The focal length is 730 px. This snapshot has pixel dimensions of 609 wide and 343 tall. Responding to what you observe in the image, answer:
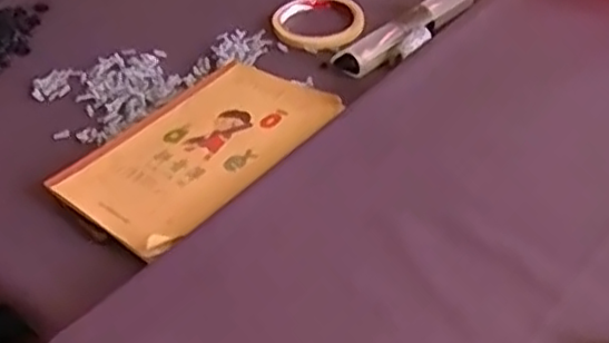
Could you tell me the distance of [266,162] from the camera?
582mm

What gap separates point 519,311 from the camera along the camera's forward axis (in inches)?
16.67

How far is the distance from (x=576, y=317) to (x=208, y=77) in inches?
16.73

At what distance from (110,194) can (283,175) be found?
0.141 m

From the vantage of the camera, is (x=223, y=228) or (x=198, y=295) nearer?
(x=198, y=295)

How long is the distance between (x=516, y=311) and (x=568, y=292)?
0.114 ft

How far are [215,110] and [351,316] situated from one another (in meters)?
0.269

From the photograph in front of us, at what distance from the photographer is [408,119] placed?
559 millimetres

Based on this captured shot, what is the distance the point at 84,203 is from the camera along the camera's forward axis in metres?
0.578

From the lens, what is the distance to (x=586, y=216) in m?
0.465

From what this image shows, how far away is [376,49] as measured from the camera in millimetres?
679

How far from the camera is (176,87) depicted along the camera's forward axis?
27.84 inches

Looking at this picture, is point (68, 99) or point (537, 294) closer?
point (537, 294)

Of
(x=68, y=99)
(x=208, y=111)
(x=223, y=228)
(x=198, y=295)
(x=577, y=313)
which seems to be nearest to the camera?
(x=577, y=313)

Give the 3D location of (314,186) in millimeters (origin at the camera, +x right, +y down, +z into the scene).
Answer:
(7, 11, 527)

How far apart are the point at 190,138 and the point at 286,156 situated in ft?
0.307

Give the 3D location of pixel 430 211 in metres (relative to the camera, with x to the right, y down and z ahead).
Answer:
(0.086, 0.027, 0.493)

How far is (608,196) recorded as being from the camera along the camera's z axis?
0.474 meters

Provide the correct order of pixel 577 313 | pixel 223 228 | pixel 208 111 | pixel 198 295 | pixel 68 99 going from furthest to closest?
1. pixel 68 99
2. pixel 208 111
3. pixel 223 228
4. pixel 198 295
5. pixel 577 313

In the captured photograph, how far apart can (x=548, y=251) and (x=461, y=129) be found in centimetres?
12.6

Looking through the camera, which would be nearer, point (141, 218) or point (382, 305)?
point (382, 305)

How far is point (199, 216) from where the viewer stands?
0.547 meters

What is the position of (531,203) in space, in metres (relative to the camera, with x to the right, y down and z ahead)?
(0.153, 0.021, 0.481)
